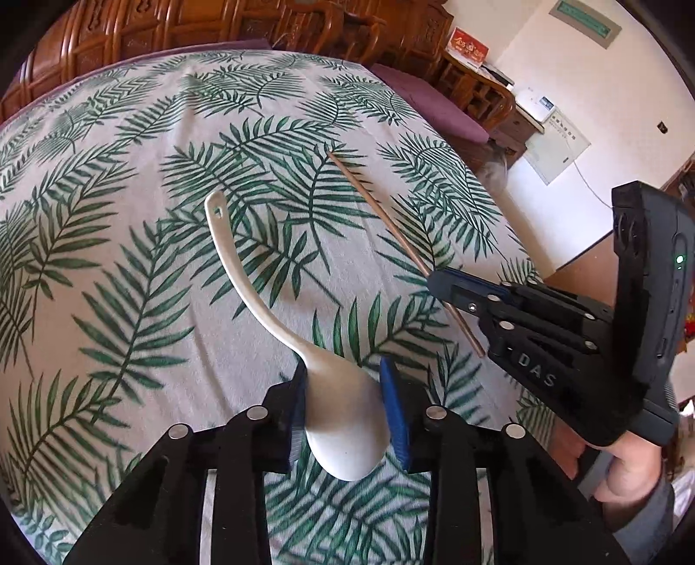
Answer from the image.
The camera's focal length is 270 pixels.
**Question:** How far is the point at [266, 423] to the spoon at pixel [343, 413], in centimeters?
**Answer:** 3.7 centimeters

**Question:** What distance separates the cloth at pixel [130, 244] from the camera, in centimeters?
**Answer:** 12.1 centimeters

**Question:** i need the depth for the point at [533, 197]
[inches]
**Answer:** 48.7 inches

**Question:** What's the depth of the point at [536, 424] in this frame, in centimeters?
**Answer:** 17.2 centimeters

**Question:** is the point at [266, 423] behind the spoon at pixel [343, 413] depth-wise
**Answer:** No

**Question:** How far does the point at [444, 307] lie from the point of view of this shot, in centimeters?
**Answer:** 18.5 centimeters

